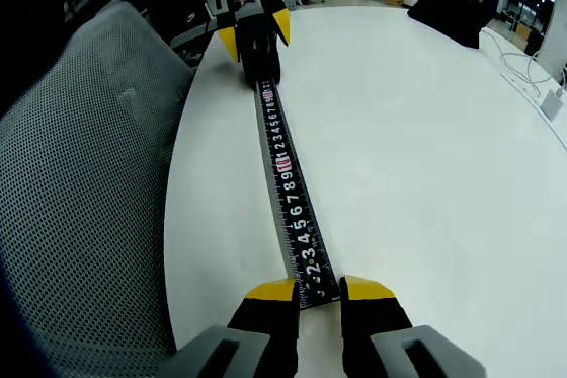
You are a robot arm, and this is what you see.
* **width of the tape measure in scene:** 2.8 centimetres.
